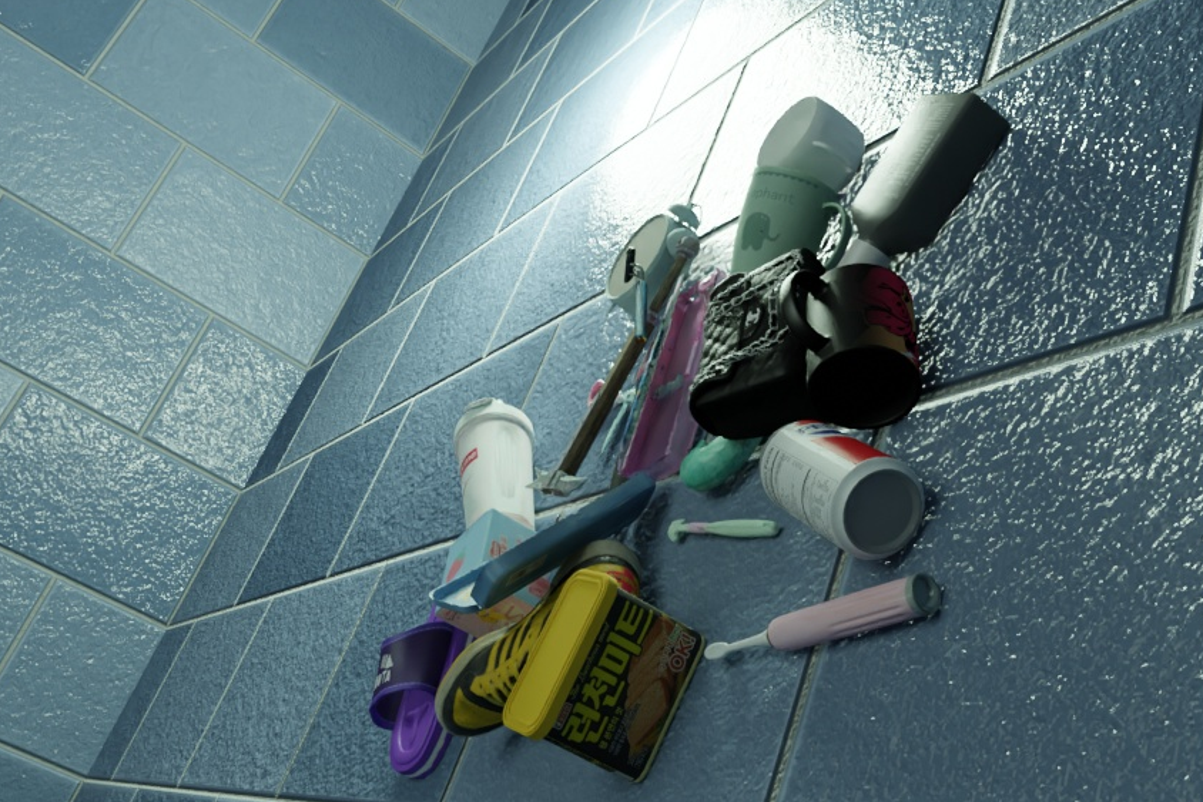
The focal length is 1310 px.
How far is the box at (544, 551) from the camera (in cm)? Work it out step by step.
Edge pixels: (443, 608), (656, 485)
Physical size: about 21.9 cm
Size in the image = sqrt((656 - 443)^2 + (608 - 485)^2) = 246 px
Distance = focal length * physical size / size in the image = 1310 * 21.9 / 246 = 116.6 cm
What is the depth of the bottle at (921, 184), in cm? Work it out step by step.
Edge pixels: (979, 96), (871, 247)
Physical size: about 15.4 cm
Size in the image = sqrt((979 - 871)^2 + (247 - 96)^2) = 186 px
Distance = focal length * physical size / size in the image = 1310 * 15.4 / 186 = 108.5 cm
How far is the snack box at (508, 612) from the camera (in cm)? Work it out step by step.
Edge pixels: (493, 509), (493, 631)
Physical size: about 12.0 cm
Size in the image = 631 - 509 = 122 px
Distance = focal length * physical size / size in the image = 1310 * 12.0 / 122 = 128.9 cm
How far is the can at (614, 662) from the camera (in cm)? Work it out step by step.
Edge pixels: (641, 598), (569, 752)
Physical size: about 12.9 cm
Size in the image = sqrt((641 - 569)^2 + (752 - 598)^2) = 170 px
Distance = focal length * physical size / size in the image = 1310 * 12.9 / 170 = 99.4 cm
